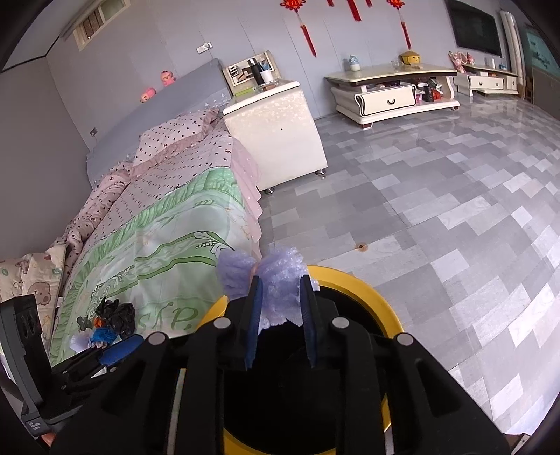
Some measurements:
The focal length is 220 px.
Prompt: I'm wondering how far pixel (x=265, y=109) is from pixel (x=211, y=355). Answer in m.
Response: Looks like 1.186 m.

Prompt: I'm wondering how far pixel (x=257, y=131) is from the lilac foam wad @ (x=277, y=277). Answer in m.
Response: Looks like 1.119 m.

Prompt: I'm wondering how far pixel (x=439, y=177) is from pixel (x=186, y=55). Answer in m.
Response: Looks like 2.429 m.

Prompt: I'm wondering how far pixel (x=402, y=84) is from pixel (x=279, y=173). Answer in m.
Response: Looks like 1.462 m.

